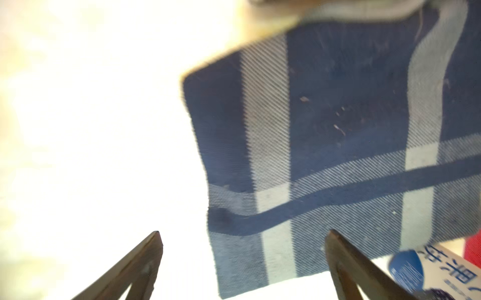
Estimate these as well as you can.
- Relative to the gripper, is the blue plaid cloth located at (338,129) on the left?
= no
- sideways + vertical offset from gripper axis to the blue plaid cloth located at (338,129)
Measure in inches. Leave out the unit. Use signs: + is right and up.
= [3.0, 1.5]
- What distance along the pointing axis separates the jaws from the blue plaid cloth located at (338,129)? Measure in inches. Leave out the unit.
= 2.5
